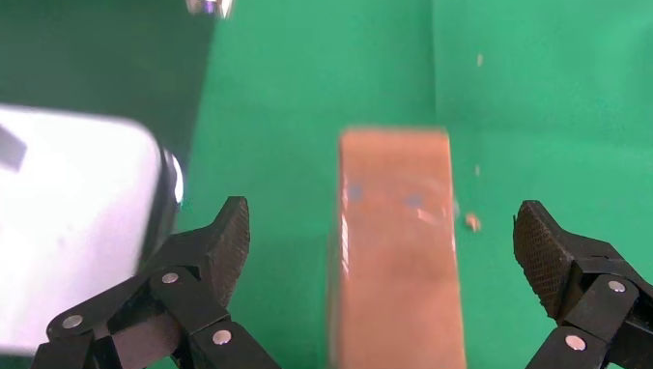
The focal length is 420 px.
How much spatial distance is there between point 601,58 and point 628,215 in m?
0.206

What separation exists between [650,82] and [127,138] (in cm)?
62.5

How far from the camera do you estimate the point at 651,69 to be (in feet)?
1.611

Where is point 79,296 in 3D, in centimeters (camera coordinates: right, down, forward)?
(-24.4, 11.1, 43.4)

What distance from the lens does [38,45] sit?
1.822 ft

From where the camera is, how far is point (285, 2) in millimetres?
548

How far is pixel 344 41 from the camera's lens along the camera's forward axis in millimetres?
521

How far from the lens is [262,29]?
1.759ft

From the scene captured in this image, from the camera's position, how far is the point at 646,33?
1.676 ft

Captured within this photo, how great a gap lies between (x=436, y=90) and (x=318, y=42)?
0.156m

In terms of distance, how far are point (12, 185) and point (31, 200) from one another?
30 mm

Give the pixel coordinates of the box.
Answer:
(394, 269)

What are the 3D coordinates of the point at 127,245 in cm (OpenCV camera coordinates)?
(-20.4, 6.3, 44.8)

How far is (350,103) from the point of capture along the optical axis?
491mm

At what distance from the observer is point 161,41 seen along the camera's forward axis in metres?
0.544
